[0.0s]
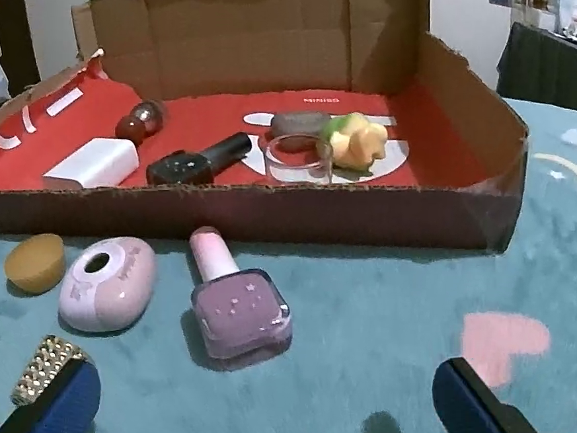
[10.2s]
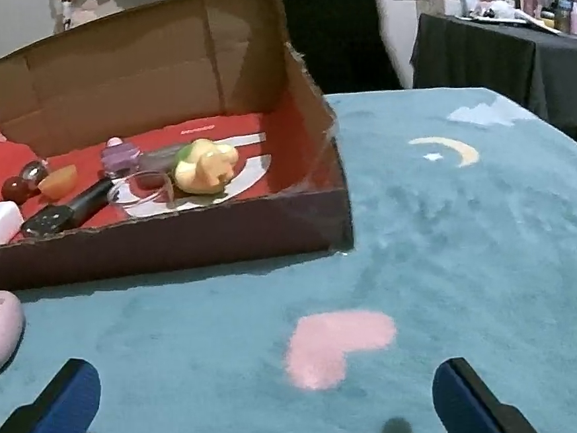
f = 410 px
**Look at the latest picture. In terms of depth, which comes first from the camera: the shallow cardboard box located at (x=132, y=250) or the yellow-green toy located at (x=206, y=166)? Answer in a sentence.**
Between the shallow cardboard box located at (x=132, y=250) and the yellow-green toy located at (x=206, y=166), the one more in the foreground is the shallow cardboard box.

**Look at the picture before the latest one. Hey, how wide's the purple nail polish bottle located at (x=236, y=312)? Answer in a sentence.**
The breadth of the purple nail polish bottle located at (x=236, y=312) is about 1.3 inches.

